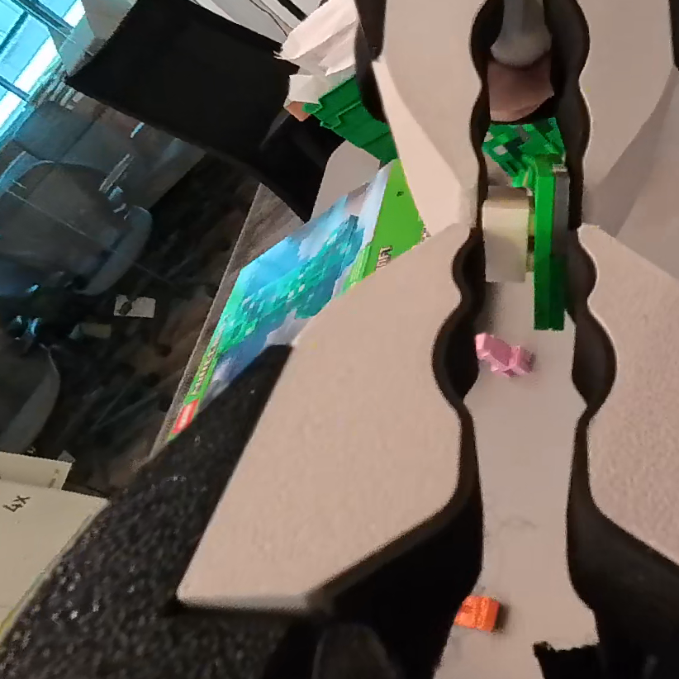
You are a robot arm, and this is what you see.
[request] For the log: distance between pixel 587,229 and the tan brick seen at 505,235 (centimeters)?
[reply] 2.3 centimeters
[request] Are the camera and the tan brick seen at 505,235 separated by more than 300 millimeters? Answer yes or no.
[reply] no
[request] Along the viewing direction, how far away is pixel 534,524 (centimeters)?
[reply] 38.4 centimeters
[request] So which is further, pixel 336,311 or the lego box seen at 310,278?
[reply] the lego box seen at 310,278
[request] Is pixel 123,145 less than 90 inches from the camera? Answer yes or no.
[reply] no
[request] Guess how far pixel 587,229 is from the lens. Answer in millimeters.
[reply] 113 millimeters
